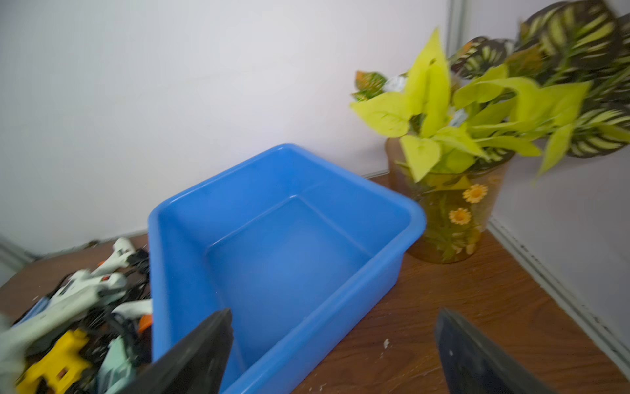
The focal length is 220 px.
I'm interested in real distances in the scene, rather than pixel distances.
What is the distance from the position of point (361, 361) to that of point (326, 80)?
1.495 feet

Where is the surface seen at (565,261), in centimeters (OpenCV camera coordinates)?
(33.7, 8.3, 30.8)

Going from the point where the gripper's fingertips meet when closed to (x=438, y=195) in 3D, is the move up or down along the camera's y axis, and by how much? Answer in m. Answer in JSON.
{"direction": "up", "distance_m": 0.053}

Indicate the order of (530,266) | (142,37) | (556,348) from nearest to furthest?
(556,348), (530,266), (142,37)

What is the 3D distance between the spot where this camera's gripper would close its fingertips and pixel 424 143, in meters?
0.150

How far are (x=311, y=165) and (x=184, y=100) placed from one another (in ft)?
0.946

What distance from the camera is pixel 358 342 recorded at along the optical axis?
29.7 cm

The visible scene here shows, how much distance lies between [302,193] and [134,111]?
37.9 cm

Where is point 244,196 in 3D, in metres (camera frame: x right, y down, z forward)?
(-0.182, -0.003, 0.500)

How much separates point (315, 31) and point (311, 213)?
13.29 inches

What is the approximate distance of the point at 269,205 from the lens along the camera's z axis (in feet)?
1.767

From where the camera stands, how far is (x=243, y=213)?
20.11 inches

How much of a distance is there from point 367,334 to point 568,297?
0.892 feet

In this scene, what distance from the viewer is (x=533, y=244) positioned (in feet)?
1.197

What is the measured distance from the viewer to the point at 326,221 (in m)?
0.473

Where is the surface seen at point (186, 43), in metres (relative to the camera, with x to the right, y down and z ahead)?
(-0.251, -0.261, 0.399)

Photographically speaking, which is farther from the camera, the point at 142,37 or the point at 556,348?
the point at 142,37

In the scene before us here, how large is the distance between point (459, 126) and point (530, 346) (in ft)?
0.826

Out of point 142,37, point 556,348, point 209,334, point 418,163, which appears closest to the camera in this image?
point 209,334

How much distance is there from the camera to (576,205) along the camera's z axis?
0.278 m

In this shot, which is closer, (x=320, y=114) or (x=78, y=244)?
(x=320, y=114)

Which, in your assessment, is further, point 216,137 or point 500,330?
point 216,137

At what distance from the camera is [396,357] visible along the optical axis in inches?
10.85

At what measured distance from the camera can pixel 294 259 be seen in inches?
16.51

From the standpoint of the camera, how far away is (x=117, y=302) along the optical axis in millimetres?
411

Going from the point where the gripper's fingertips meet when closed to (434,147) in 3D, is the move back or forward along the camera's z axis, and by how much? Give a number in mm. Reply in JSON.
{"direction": "forward", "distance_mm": 83}

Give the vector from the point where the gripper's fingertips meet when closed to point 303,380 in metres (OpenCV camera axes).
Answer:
(-0.027, 0.157, 0.174)
